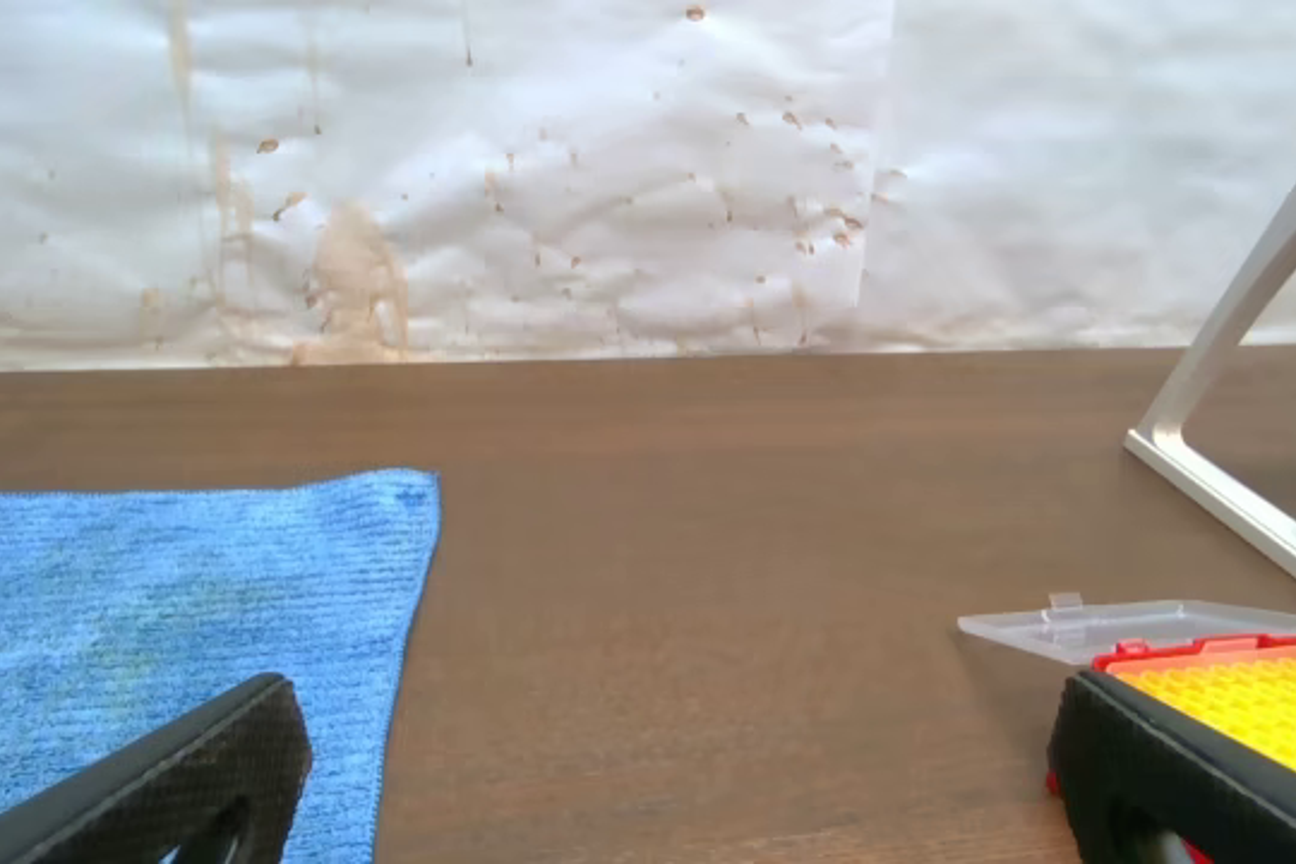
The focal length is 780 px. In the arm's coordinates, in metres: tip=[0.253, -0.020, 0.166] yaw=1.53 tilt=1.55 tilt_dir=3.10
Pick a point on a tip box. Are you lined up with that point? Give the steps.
Tip box: at (1287, 718)
Where the gripper would land if lowered straight down: below the image
Offset right in the image ≈ 0.206 m
Offset up in the image ≈ 0.125 m
Image right, in the arm's axes = (cos(yaw), sin(yaw)) = (cos(1.53), sin(1.53)) = (0.041, 0.999)
Image up, in the arm's axes = (-sin(yaw), cos(yaw)) = (-0.999, 0.041)
Move = offset right × image right + offset up × image up = 0.206 × (0.041, 0.999) + 0.125 × (-0.999, 0.041) = (-0.116, 0.211) m
Target = tip + move = (0.253, -0.020) + (-0.116, 0.211) = (0.137, 0.191) m
Distance to move = √((-0.116)² + 0.211²) = 0.241 m
Lined up (within 0.02 m)? 0.241 ≥ 0.02, so no
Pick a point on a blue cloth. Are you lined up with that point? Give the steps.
Blue cloth: at (126, 627)
Where the gripper would land if lowered straight down: below the image
Offset right in the image ≈ -0.235 m
Offset up in the image ≈ 0.173 m
Image right, in the arm's axes = (cos(yaw), sin(yaw)) = (cos(1.53), sin(1.53)) = (0.041, 0.999)
Image up, in the arm's axes = (-sin(yaw), cos(yaw)) = (-0.999, 0.041)
Move = offset right × image right + offset up × image up = -0.235 × (0.041, 0.999) + 0.173 × (-0.999, 0.041) = (-0.182, -0.228) m
Target = tip + move = (0.253, -0.020) + (-0.182, -0.228) = (0.071, -0.248) m
Distance to move = √((-0.182)² + (-0.228)²) = 0.292 m
Lined up (within 0.02 m)? 0.292 ≥ 0.02, so no
